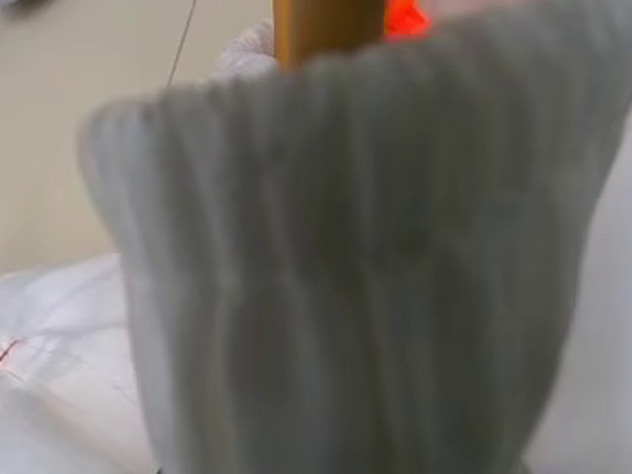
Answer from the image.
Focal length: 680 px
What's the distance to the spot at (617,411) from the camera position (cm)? 20.3 centimeters.
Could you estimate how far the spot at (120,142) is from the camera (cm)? 6.3 centimeters.
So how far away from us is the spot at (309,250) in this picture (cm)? 6.4 centimeters.
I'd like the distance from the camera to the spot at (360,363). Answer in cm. 6.6 centimeters.
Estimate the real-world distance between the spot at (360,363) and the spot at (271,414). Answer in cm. 1.0 centimeters.
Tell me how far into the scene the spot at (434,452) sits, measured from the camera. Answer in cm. 6.9 centimeters.
